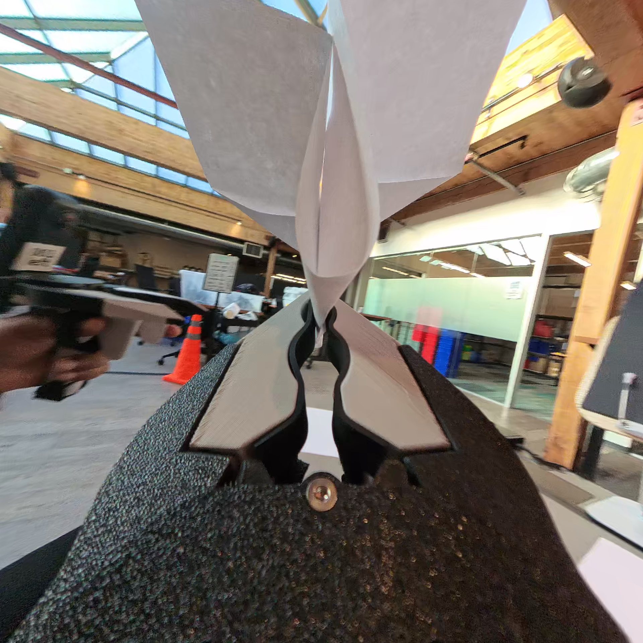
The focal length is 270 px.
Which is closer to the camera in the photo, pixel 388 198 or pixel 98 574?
pixel 98 574

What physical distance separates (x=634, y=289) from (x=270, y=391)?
78.3 cm

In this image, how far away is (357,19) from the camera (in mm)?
71

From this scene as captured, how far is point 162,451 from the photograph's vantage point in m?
0.063

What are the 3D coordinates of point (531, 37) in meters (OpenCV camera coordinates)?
(2.286, -3.097, 2.940)

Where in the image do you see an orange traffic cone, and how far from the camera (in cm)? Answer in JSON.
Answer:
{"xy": [188, 351], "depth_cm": 257.9}

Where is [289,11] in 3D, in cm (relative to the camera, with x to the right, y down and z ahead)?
(-48.8, -472.2, 411.5)

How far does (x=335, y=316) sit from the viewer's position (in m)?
0.114

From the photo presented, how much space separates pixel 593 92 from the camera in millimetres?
2058

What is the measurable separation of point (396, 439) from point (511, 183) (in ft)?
15.930

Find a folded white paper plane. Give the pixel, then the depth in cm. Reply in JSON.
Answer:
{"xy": [327, 146], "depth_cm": 7.9}

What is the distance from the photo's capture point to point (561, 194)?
3498mm

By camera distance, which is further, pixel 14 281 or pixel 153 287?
pixel 153 287

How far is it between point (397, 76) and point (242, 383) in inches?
4.07

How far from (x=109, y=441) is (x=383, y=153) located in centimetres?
200.3

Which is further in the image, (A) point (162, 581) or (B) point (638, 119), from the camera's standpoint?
(B) point (638, 119)

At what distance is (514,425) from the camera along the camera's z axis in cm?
301.3

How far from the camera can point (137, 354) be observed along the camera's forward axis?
3.261 metres

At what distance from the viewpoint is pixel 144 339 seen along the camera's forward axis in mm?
322
